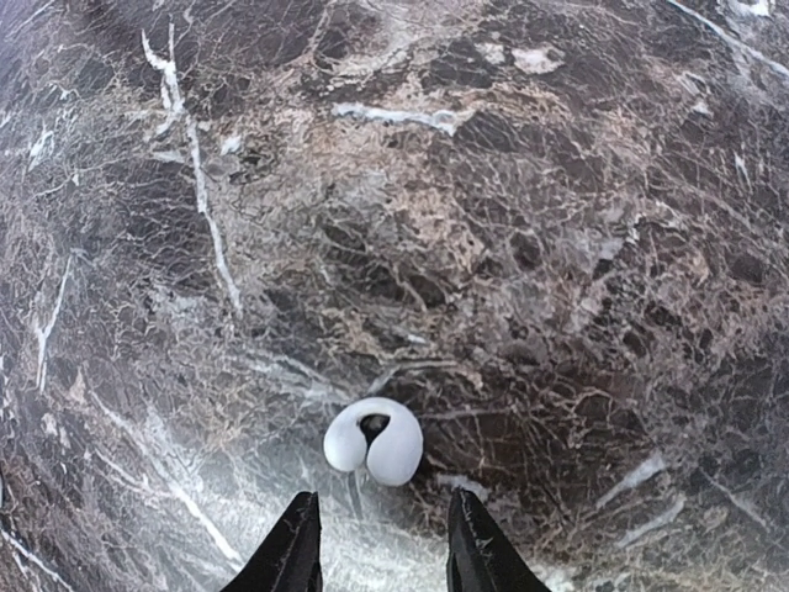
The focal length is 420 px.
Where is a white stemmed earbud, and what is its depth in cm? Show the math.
Pixel: (392, 455)
Endpoints: (367, 464), (388, 399)
Apparent span = sqrt((388 - 367)^2 + (464 - 399)^2) = 68 px
Real span: about 1.8 cm
Depth = focal length * real span / apparent span = 420 * 1.8 / 68 = 11.1 cm
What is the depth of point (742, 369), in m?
0.090
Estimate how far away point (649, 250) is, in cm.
10.1
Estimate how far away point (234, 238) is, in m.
0.135
